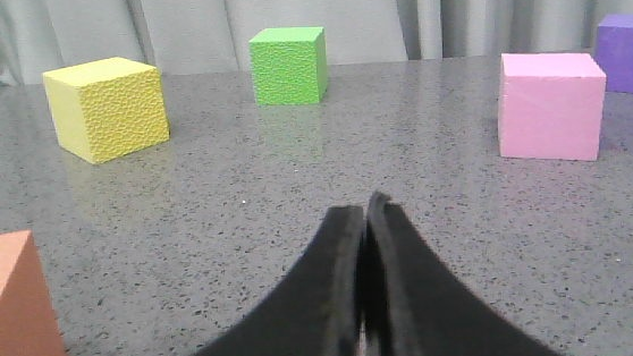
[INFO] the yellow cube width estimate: 3 inches
